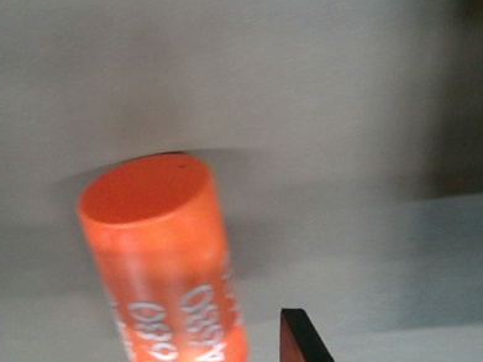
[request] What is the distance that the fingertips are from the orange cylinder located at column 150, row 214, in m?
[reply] 0.045 m
